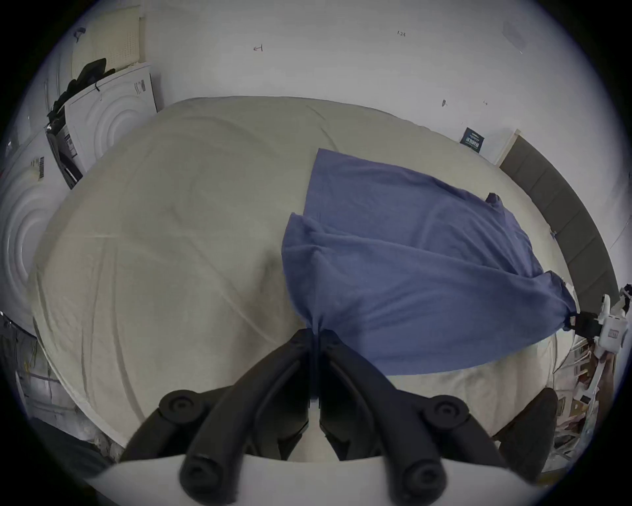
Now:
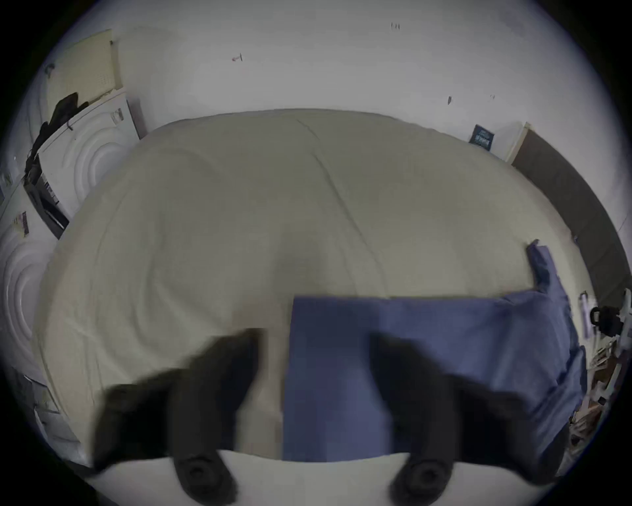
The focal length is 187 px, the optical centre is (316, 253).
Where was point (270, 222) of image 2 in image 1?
[288, 158]
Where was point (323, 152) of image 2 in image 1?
[327, 128]
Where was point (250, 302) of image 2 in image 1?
[275, 192]
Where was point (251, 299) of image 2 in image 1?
[276, 191]
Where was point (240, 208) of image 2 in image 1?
[267, 150]
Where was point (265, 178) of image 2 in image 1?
[284, 137]
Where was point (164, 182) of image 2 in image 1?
[199, 134]
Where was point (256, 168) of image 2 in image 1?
[277, 131]
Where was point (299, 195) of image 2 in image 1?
[308, 148]
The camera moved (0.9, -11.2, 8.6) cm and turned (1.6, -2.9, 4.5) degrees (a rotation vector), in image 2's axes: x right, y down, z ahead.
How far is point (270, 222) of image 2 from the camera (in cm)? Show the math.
Match in image 1: (288, 158)
Lens distortion: too large to triangulate
Depth by eye: about 20.5 cm
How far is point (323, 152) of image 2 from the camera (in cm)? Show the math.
Match in image 1: (327, 128)
Lens distortion: too large to triangulate
Depth by eye: about 31.8 cm
